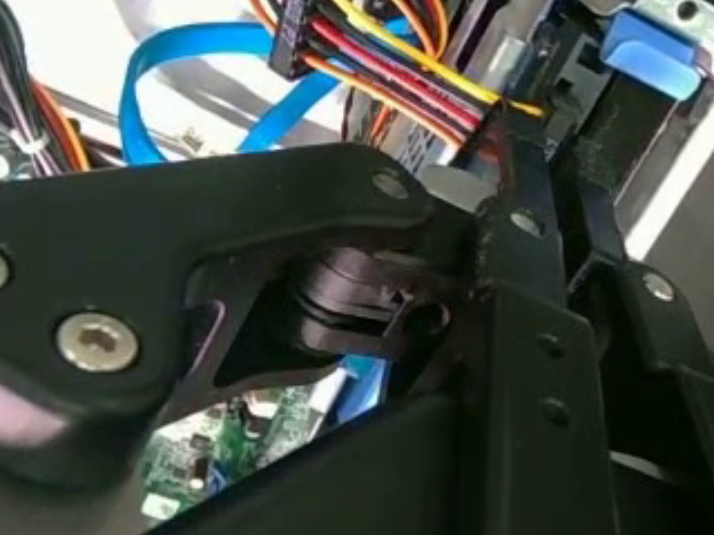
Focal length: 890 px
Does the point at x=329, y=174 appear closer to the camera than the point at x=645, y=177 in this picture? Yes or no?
yes
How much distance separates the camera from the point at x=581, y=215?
Roughly 14.0 centimetres from the viewpoint.
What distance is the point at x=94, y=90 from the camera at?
It's roughly 31.3 centimetres from the lens.
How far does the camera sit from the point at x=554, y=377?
It's about 8.9 centimetres away.
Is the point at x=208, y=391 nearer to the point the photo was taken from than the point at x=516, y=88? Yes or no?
yes
